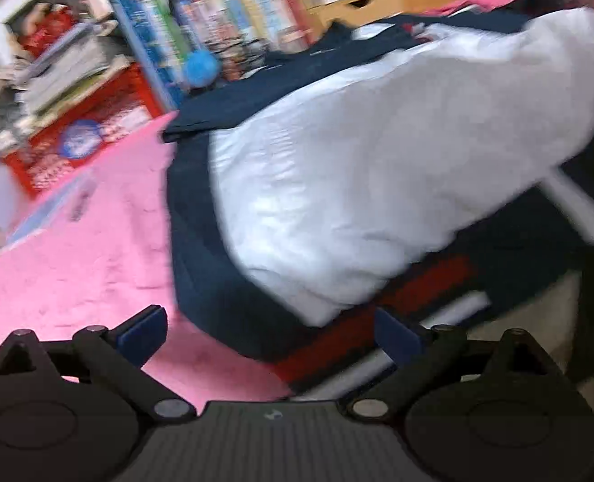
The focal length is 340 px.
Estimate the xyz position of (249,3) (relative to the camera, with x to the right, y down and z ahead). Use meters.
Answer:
(-0.092, -0.502, 0.583)

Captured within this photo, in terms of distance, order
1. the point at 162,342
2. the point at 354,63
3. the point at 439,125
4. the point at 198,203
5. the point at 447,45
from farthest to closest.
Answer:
the point at 354,63 > the point at 447,45 > the point at 198,203 > the point at 439,125 > the point at 162,342

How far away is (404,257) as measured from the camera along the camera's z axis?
148 millimetres

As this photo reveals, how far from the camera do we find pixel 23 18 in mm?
517

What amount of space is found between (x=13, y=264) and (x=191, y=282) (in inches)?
14.16

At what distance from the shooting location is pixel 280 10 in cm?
60.2

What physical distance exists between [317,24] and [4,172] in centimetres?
74.6

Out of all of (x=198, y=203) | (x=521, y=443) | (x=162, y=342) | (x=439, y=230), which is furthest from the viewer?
(x=198, y=203)

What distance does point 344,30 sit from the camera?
50.3cm

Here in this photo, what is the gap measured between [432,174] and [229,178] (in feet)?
0.426

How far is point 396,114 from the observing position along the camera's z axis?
0.669ft

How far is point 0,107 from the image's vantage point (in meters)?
0.494

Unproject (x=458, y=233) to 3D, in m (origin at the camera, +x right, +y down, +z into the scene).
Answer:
(0.078, -0.003, 0.151)

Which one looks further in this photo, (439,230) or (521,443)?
(439,230)

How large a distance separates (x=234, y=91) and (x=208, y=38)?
0.328 meters

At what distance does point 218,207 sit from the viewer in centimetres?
20.0

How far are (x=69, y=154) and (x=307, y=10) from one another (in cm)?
58.5

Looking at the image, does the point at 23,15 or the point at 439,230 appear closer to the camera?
the point at 439,230

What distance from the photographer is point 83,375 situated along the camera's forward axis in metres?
0.074

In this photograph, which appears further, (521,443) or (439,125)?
(439,125)

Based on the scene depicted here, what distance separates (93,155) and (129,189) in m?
0.370

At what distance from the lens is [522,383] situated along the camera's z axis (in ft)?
0.192

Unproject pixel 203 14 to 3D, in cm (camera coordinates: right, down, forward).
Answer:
(-18.4, -46.3, 55.8)
